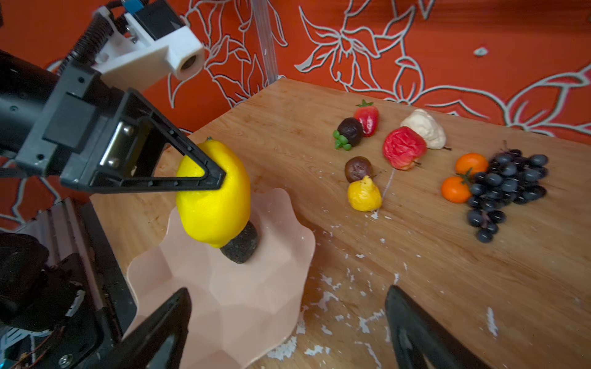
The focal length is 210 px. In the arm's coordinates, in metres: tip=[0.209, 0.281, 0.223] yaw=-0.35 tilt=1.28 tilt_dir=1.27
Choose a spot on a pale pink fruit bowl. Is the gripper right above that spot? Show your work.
Pale pink fruit bowl: at (245, 297)
Going straight down, the gripper lands at: (320, 364)
Offset right in the picture ≈ -0.098 m
Offset up in the picture ≈ 0.071 m
Picture right, in the arm's axes = (cos(yaw), sin(yaw)) = (cos(-0.35), sin(-0.35)) = (0.939, -0.343)
Picture up, in the arm's axes = (-sin(yaw), cos(yaw)) = (0.343, 0.939)
Move = offset right × picture right + offset up × picture up = -0.098 × (0.939, -0.343) + 0.071 × (0.343, 0.939) = (-0.068, 0.100) m
New position = tip + move = (0.209, 0.281) + (-0.068, 0.100) = (0.141, 0.381) m
Length of the move = √((-0.068)² + 0.100²) = 0.121 m
Lined up (within 0.02 m)? 0.121 ≥ 0.02, so no
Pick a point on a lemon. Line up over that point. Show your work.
Lemon: at (214, 212)
Going straight down, the gripper lands at: (320, 364)
Offset right in the picture ≈ -0.061 m
Offset up in the picture ≈ 0.067 m
Picture right, in the arm's axes = (cos(yaw), sin(yaw)) = (cos(-0.35), sin(-0.35)) = (0.939, -0.343)
Picture up, in the arm's axes = (-sin(yaw), cos(yaw)) = (0.343, 0.939)
Move = offset right × picture right + offset up × picture up = -0.061 × (0.939, -0.343) + 0.067 × (0.343, 0.939) = (-0.034, 0.084) m
New position = tip + move = (0.209, 0.281) + (-0.034, 0.084) = (0.175, 0.365) m
Length of the move = √((-0.034)² + 0.084²) = 0.091 m
Lined up already (within 0.02 m)? 0.091 ≥ 0.02, so no
